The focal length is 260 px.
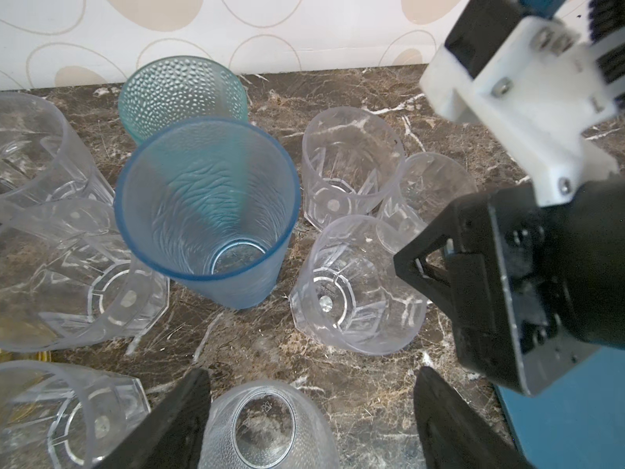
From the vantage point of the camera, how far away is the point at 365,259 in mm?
228

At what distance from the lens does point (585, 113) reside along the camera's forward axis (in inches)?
3.78

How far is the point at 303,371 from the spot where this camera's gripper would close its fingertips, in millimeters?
146

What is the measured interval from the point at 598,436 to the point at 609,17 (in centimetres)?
32.0

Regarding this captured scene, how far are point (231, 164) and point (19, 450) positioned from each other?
24.2 centimetres

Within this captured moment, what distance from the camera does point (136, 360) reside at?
214 mm

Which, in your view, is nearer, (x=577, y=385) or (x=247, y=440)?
(x=247, y=440)

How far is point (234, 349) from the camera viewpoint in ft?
0.743

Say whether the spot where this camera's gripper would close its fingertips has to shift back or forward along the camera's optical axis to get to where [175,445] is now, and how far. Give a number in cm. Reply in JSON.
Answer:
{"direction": "back", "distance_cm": 2.1}

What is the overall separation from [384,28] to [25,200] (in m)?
0.426

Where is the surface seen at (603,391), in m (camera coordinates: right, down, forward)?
(0.277, 0.139, 0.252)

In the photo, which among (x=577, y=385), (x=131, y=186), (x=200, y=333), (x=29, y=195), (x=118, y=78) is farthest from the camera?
(x=118, y=78)

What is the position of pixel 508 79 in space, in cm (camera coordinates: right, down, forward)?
(8.1, -6.0, 10.9)

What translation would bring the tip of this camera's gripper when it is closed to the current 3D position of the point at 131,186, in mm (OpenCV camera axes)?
(-85, -71, 28)

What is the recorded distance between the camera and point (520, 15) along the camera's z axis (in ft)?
0.321

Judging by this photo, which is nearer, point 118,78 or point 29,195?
point 29,195

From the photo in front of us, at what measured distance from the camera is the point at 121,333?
203mm

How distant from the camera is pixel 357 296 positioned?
24.6cm

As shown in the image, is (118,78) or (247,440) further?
(118,78)

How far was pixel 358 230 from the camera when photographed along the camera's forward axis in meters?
0.199

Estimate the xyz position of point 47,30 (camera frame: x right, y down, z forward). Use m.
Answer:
(-0.274, -0.198, 0.268)

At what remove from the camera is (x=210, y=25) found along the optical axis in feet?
1.001

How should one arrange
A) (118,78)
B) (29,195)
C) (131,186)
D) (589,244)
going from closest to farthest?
1. (589,244)
2. (131,186)
3. (29,195)
4. (118,78)

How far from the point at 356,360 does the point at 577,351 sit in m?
0.164

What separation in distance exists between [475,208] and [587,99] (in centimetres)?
5.6

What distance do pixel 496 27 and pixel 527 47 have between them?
0.046ft

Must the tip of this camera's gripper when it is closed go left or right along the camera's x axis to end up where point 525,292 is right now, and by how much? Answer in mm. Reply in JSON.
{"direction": "right", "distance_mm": 73}
